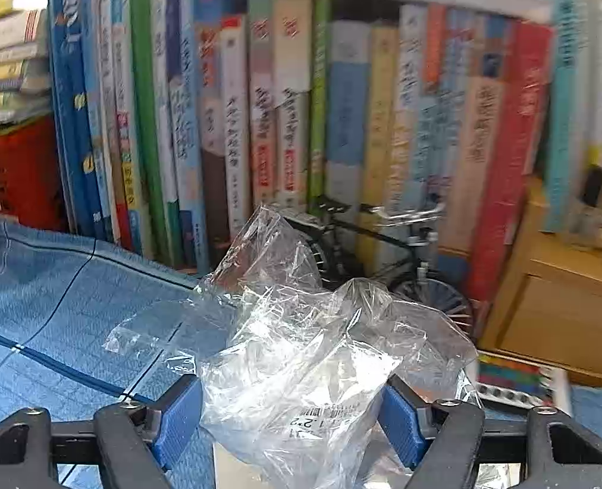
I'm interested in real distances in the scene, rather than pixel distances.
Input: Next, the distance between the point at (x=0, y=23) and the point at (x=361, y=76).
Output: 0.299 metres
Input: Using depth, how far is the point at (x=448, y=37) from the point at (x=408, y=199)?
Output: 0.117 metres
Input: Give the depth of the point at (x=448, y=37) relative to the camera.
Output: 0.241 metres
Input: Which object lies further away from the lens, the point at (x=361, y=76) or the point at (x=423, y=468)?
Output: the point at (x=361, y=76)
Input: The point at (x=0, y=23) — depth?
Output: 0.275 metres
